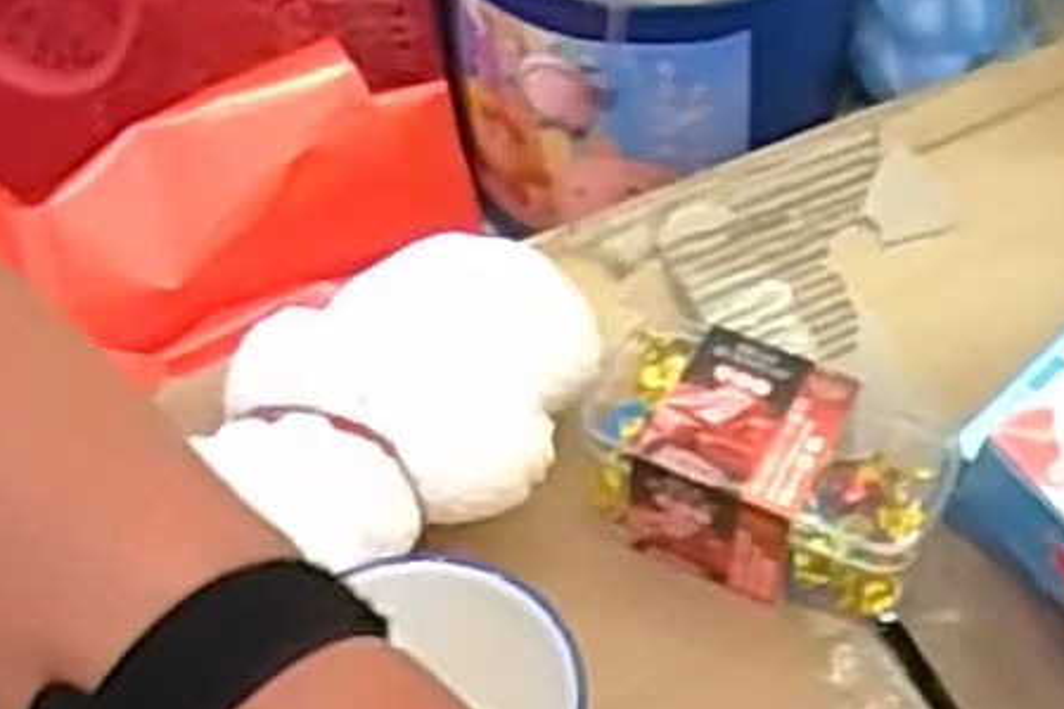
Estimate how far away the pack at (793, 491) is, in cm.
55.7
